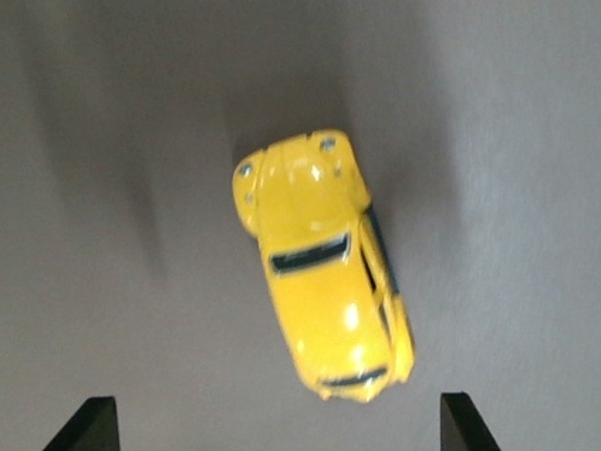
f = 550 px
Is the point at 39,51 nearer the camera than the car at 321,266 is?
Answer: Nope
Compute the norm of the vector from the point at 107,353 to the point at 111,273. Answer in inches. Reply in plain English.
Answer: I get 1.5in.
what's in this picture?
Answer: a yellow toy beetle car sits on a plain grey surface, with two dark gripper fingertips at the bottom edge.
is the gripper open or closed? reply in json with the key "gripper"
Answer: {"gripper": "open"}
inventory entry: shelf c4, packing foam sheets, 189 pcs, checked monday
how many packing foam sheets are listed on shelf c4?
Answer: there are 189 pcs listed.
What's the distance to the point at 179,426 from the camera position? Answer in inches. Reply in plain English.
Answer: 9.8in.
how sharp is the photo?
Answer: a bit soft and blurry
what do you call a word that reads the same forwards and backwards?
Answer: a palindrome
